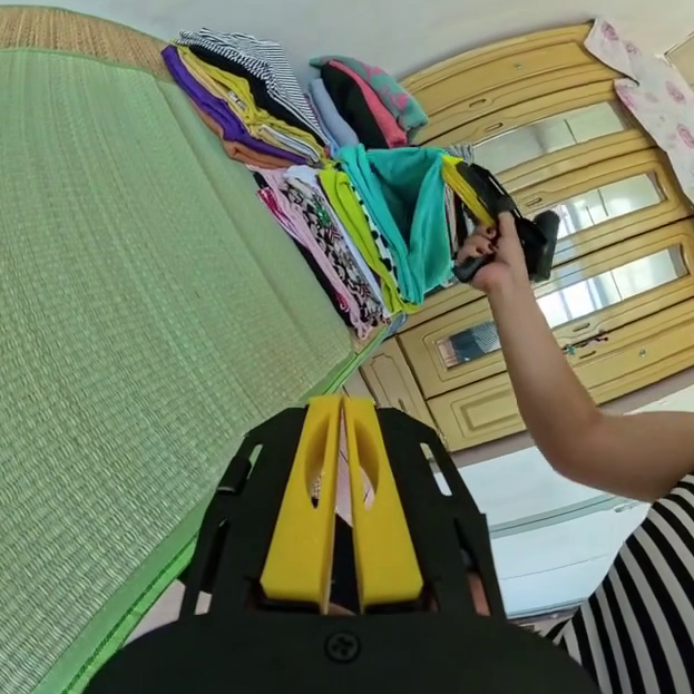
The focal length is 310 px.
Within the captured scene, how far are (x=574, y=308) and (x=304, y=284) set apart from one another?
1.81 metres

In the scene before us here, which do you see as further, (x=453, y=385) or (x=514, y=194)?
(x=453, y=385)

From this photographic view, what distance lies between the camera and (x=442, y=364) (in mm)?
2118

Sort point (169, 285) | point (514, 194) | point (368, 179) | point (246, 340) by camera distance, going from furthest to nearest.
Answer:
1. point (514, 194)
2. point (368, 179)
3. point (246, 340)
4. point (169, 285)

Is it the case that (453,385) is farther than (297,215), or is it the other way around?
(453,385)

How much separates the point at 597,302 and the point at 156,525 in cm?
237.2

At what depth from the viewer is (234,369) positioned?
0.49 meters

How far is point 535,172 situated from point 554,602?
4.13 m

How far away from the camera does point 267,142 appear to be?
2.670 feet

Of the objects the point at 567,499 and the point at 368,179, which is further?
the point at 567,499

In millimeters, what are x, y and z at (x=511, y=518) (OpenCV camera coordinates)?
(1438, 1397, 2181)

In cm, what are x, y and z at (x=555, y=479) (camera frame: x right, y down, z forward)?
(163.3, 94.4, 195.8)

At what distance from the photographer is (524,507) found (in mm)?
2116

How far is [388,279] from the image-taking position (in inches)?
34.73

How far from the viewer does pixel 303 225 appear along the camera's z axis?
0.90 meters

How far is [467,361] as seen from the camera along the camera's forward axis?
2067 mm

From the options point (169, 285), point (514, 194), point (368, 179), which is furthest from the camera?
point (514, 194)

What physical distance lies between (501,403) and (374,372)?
94.7 centimetres

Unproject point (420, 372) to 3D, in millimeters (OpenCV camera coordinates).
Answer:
(521, 172, 2183)

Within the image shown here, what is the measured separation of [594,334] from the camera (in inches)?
67.95

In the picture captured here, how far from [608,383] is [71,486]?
8.649 ft

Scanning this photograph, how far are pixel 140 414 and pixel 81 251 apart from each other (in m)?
0.24

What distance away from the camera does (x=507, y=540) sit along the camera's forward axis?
2.25 metres
